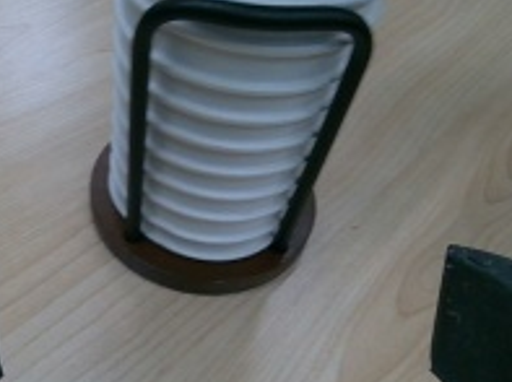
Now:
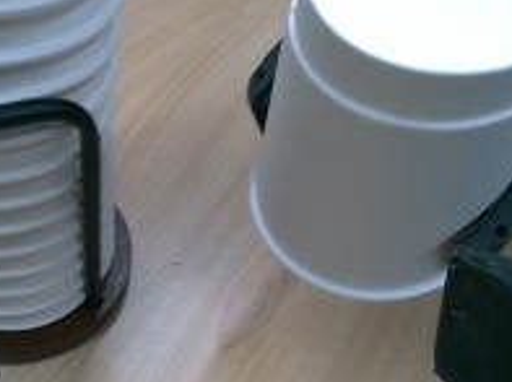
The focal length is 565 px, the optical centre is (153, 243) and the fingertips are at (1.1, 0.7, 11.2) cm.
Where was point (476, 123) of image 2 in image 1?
out of view
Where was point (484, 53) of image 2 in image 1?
out of view
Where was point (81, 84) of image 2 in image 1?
[367, 2]
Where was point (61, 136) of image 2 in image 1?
[330, 54]
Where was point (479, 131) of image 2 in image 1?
out of view
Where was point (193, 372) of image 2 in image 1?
[372, 332]
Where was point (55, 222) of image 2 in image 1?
[284, 149]
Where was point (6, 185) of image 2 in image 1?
[259, 97]
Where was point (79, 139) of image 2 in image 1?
[347, 59]
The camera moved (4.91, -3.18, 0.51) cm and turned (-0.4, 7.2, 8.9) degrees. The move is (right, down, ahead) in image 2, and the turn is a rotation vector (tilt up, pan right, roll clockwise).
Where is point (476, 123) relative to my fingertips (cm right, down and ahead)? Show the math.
In image 1: out of view, so can't triangulate
Depth ≈ 12.9 cm
Right of the camera = (x − centre x) × depth / focal length = (476 − 153) × 12.9 / 565 = 7.4 cm
Down from the camera = (y − centre y) × depth / focal length = (123 − 243) × 12.9 / 565 = -2.7 cm
From the fingertips = (right, down, depth) − fingertips = (7.4, -2.7, 12.9) − (1.1, 0.7, 11.2) = (6.3, -3.4, 1.7) cm
Between the fingers? no
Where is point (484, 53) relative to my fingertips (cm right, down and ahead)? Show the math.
In image 1: out of view, so can't triangulate
Depth ≈ 12.7 cm
Right of the camera = (x − centre x) × depth / focal length = (484 − 153) × 12.7 / 565 = 7.4 cm
Down from the camera = (y − centre y) × depth / focal length = (53 − 243) × 12.7 / 565 = -4.3 cm
From the fingertips = (right, down, depth) − fingertips = (7.4, -4.3, 12.7) − (1.1, 0.7, 11.2) = (6.3, -5.0, 1.5) cm
Between the fingers? no
